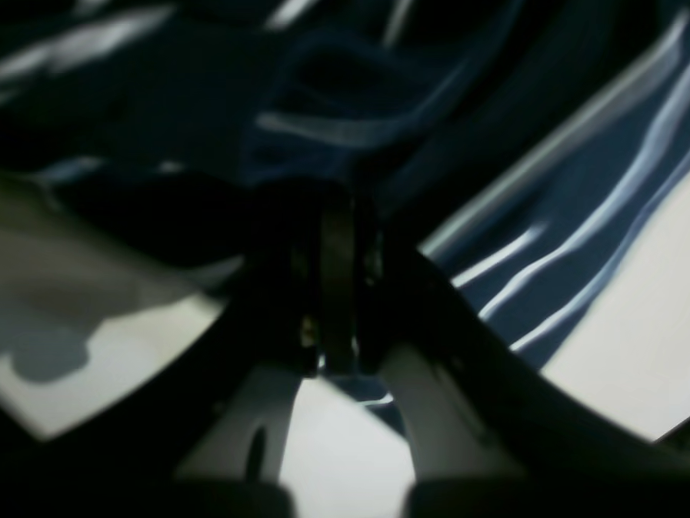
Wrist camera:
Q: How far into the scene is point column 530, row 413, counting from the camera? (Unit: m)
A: The camera is separated from point column 530, row 413 by 0.053 meters.
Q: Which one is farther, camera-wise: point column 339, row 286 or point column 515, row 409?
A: Depth comparison of point column 339, row 286 and point column 515, row 409: the farther is point column 339, row 286.
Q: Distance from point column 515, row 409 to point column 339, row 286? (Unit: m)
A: Straight-line distance, point column 339, row 286 to point column 515, row 409: 0.048 meters.
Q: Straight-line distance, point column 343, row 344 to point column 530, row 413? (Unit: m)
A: Going straight from point column 343, row 344 to point column 530, row 413 covers 0.049 meters.
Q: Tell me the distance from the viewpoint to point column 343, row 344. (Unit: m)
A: Judging by eye, point column 343, row 344 is 0.095 meters from the camera.
